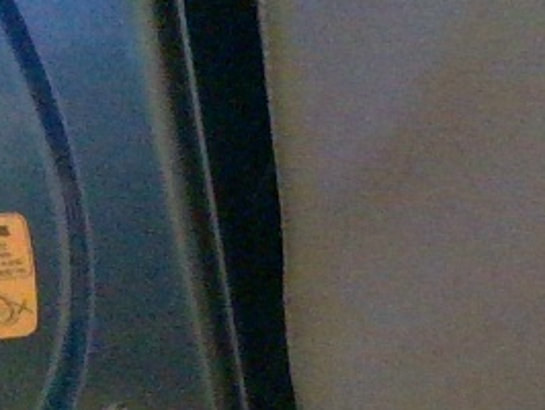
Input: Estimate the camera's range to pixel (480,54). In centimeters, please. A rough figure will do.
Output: 29 cm
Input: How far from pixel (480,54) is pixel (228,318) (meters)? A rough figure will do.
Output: 0.17 m
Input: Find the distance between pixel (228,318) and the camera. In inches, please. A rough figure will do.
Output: 15 in
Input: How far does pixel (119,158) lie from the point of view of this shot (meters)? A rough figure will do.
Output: 0.33 m
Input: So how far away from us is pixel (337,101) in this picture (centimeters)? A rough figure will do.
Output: 32 cm
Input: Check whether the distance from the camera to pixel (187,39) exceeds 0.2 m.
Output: yes
